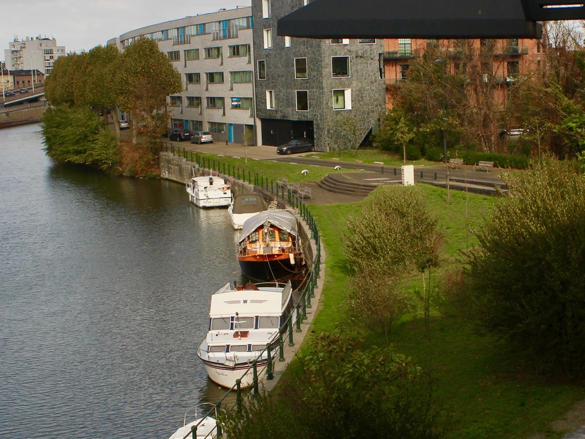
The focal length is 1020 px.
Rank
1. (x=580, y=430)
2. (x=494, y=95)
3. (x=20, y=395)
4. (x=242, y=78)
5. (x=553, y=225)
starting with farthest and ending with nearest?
(x=242, y=78) > (x=494, y=95) > (x=20, y=395) > (x=553, y=225) > (x=580, y=430)

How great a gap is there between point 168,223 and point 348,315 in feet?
81.2

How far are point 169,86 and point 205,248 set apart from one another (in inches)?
1333

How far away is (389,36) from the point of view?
5.03m

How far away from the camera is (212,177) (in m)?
56.5

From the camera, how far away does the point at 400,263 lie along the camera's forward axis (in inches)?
1221

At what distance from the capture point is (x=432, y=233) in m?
32.6

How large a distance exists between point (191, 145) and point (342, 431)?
66251 mm

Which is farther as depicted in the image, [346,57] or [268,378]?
[346,57]

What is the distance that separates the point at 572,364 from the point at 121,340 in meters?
14.3

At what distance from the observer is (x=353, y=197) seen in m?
47.5

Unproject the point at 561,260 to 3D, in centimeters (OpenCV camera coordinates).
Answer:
(503, 77, 1885)

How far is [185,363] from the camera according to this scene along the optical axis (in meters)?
26.8

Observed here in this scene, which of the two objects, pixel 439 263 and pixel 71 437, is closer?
pixel 71 437

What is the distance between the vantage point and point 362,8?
5.11 m

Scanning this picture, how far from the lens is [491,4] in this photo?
513cm

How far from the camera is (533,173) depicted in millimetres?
21370

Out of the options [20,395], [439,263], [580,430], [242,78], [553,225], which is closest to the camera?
[580,430]

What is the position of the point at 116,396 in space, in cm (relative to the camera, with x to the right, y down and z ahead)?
(-419, 422, 2437)

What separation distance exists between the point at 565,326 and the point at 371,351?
5738mm

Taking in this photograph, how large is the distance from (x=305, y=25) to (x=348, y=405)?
9659mm

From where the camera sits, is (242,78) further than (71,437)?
Yes

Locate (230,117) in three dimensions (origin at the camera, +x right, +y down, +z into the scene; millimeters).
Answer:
(-4764, -7863, 78970)
